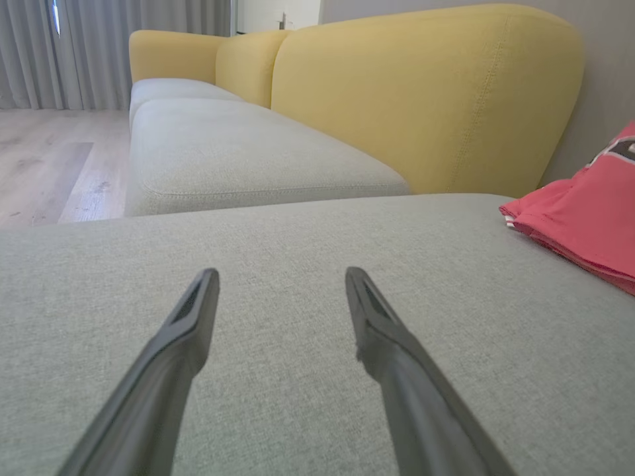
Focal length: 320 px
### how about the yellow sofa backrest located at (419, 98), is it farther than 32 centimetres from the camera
Yes.

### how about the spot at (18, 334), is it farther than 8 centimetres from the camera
Yes.

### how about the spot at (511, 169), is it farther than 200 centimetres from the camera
No.

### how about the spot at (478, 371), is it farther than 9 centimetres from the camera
Yes.

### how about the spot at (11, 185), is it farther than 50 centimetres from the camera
Yes.

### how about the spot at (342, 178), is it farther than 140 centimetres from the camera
No.

